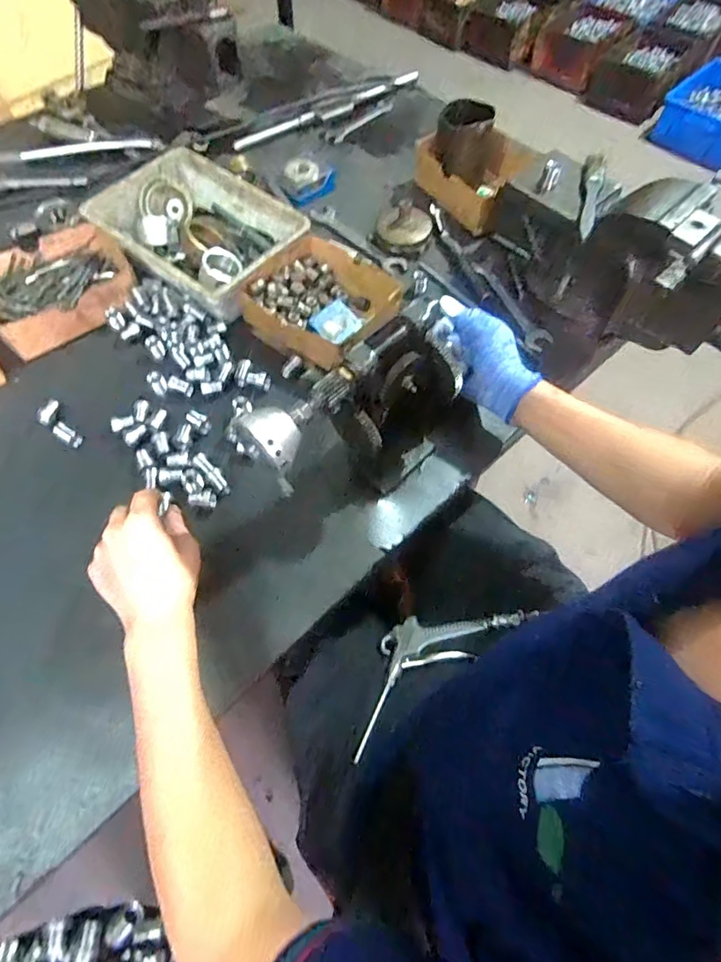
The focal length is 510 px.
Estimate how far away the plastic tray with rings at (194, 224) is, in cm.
65.8
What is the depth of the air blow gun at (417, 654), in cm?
57.3
